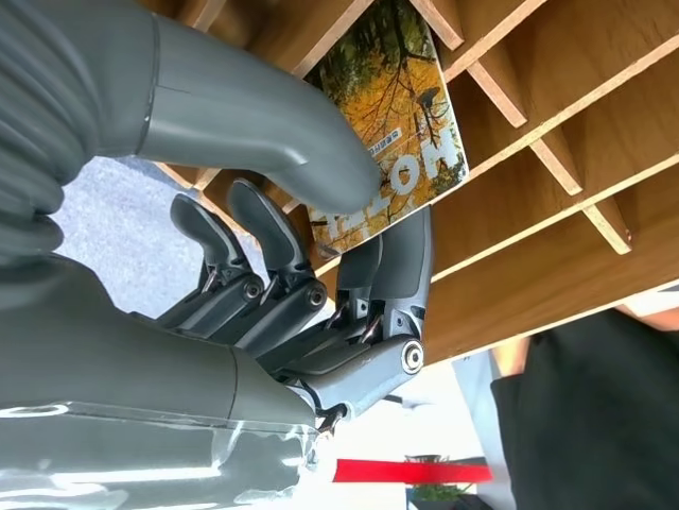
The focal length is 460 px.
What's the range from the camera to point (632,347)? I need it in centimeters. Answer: 62.1 centimeters
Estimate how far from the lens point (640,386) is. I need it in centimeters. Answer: 60.1 centimeters
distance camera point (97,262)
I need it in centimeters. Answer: 178.4 centimeters
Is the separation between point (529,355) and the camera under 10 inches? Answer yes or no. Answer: No
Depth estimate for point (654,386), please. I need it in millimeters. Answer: 589 millimeters
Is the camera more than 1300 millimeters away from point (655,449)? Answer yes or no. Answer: No
